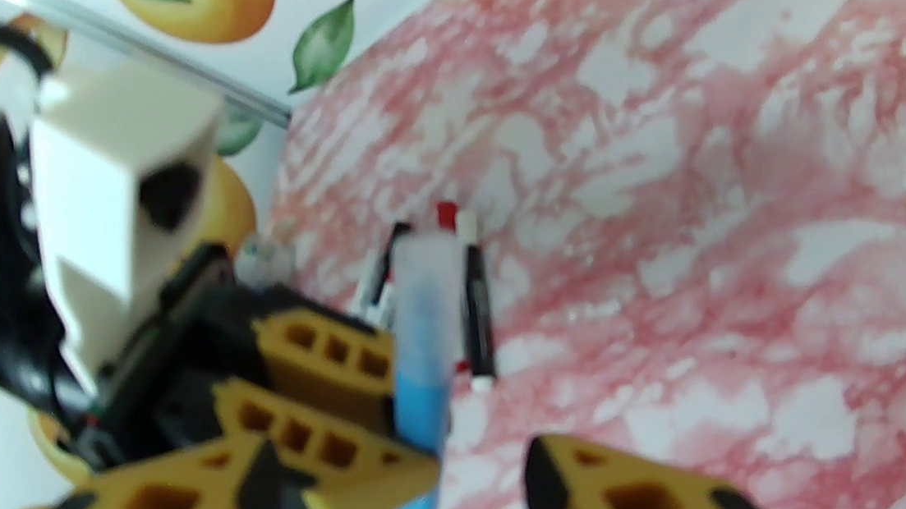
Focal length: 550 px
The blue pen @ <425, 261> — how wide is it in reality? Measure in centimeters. Roughly 1.3cm.
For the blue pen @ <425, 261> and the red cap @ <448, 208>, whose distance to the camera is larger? The red cap.
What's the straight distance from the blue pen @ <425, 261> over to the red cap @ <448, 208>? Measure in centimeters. Roughly 33.7cm.
